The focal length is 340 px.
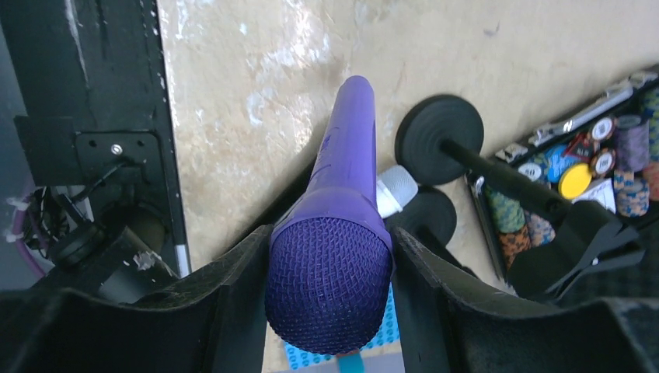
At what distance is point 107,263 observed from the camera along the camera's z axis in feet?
0.75

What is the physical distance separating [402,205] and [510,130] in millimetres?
180

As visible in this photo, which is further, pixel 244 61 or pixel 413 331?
pixel 244 61

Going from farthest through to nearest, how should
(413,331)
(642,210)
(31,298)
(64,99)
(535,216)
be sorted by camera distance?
(642,210)
(535,216)
(64,99)
(413,331)
(31,298)

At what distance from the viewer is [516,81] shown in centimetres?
39.8

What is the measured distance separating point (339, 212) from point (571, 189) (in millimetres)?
467

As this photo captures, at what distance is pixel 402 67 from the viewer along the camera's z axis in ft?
1.18

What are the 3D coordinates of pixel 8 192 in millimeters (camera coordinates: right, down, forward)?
(-305, 1, 312)

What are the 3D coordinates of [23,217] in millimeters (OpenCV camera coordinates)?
(-300, 25, 321)

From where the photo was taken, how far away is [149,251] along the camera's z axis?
0.896 ft

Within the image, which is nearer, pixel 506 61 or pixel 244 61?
pixel 244 61

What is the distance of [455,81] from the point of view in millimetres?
380

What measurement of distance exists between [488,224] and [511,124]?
13.0cm

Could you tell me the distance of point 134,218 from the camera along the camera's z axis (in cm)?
32.2

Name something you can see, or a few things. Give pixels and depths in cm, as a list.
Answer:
- purple microphone (342, 224): 11.4 cm
- empty stand (496, 183): 29.8 cm

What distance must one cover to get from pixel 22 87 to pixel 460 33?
414 mm

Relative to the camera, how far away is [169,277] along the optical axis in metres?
0.28

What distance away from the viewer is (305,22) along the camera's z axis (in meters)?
0.32
